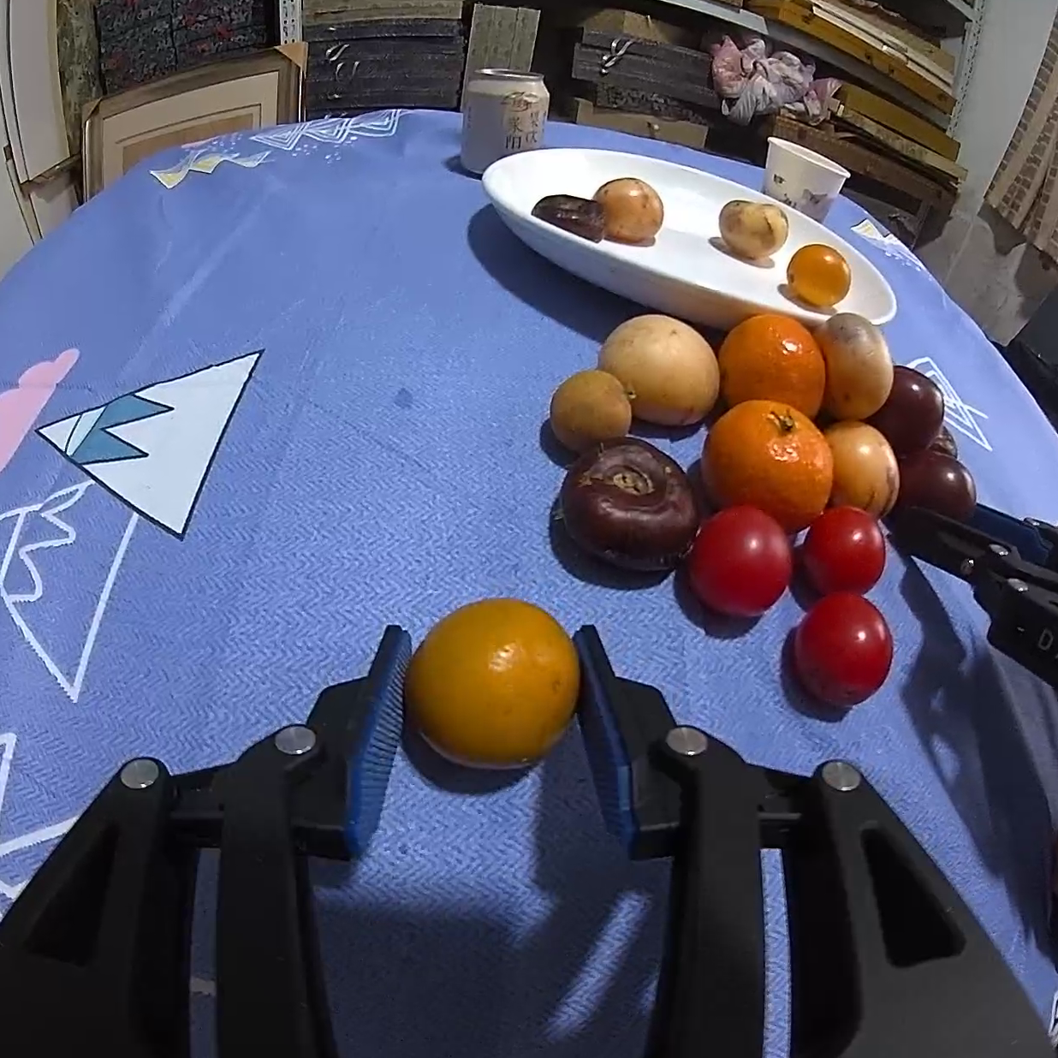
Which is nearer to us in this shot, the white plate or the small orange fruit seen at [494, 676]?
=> The small orange fruit
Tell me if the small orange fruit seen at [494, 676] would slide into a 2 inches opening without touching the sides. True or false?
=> True
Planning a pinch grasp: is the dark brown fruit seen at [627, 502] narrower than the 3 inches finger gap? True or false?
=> True
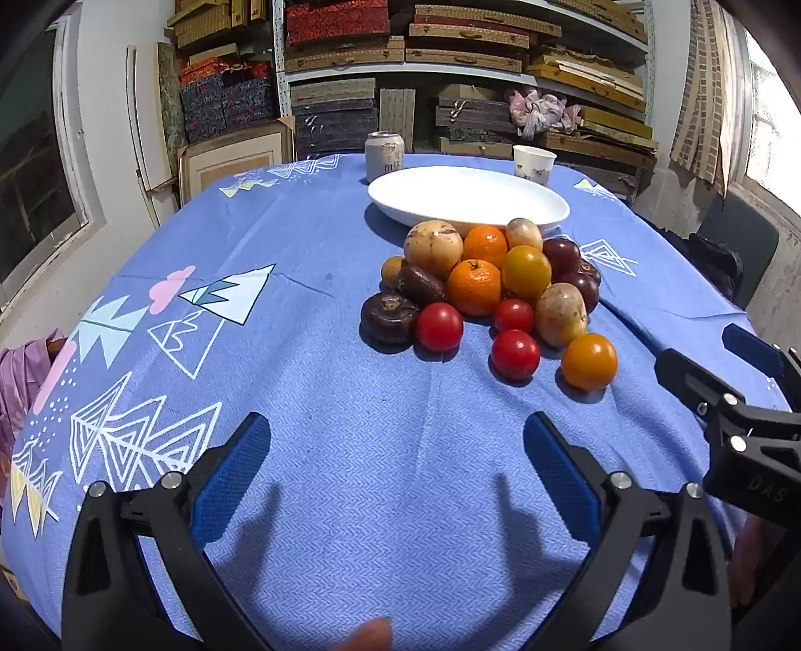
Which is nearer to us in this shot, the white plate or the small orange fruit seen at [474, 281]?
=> The small orange fruit
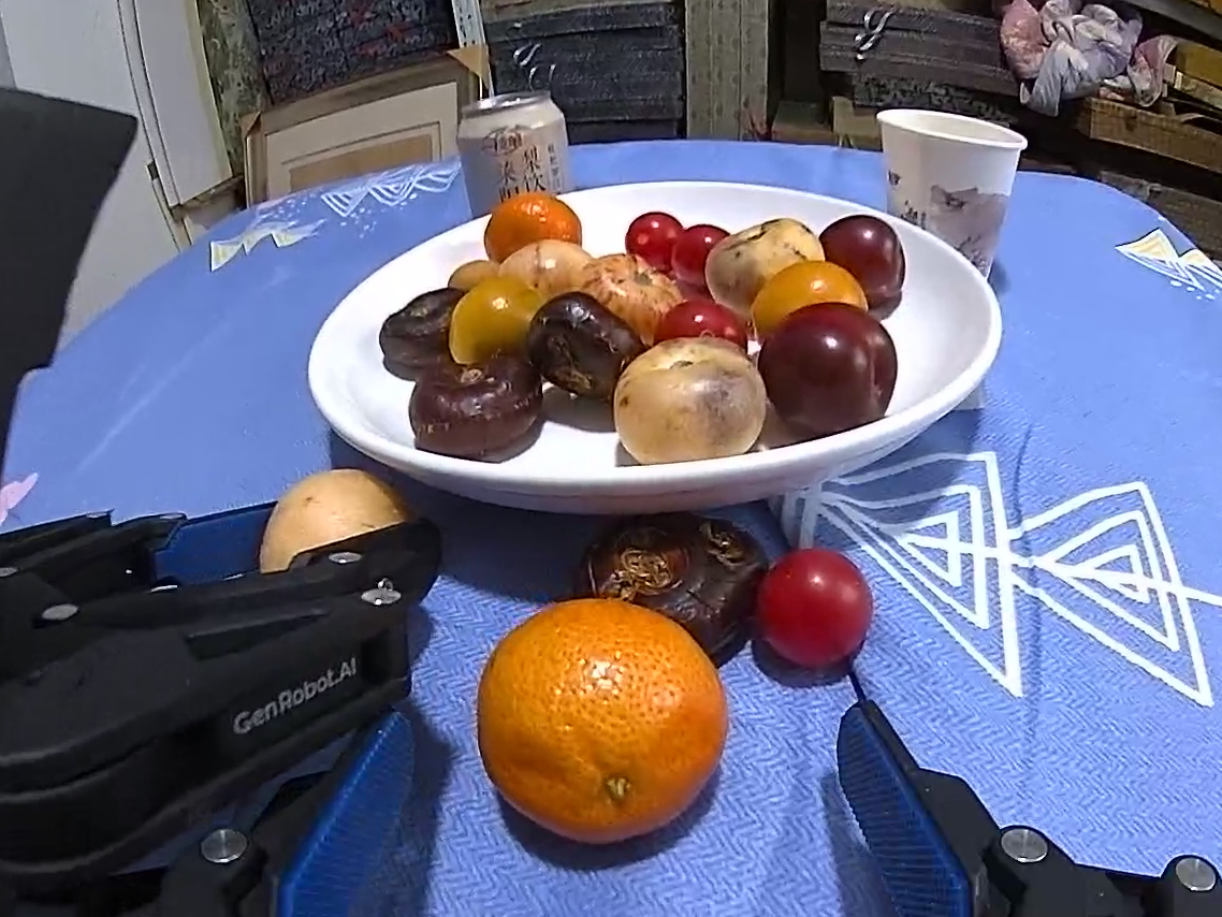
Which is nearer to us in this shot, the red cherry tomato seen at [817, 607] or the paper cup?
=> The red cherry tomato
